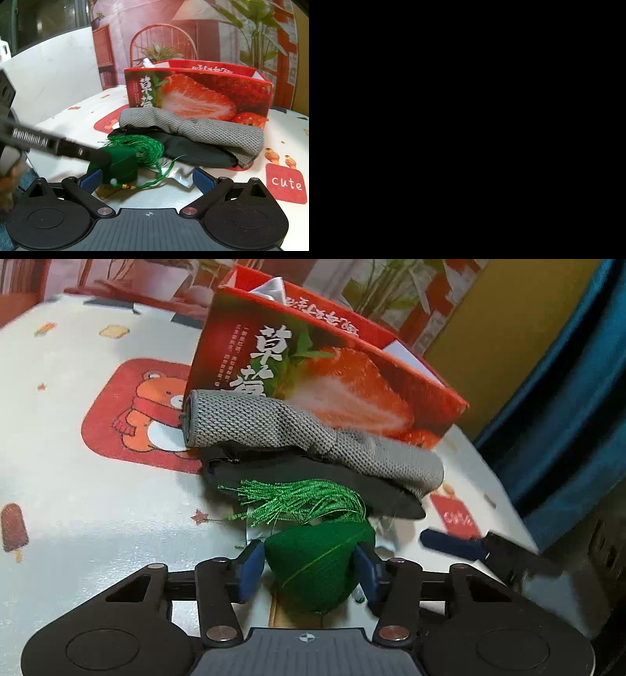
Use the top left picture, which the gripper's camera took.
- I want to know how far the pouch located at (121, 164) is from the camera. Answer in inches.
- 6.6 in
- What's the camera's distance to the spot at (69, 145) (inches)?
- 5.1 in
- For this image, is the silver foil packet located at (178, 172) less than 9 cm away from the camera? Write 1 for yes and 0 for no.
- 0
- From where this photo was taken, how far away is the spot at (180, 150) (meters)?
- 0.217 m
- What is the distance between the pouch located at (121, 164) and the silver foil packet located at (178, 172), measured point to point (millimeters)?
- 77 mm
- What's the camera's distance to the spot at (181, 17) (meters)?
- 0.516 m
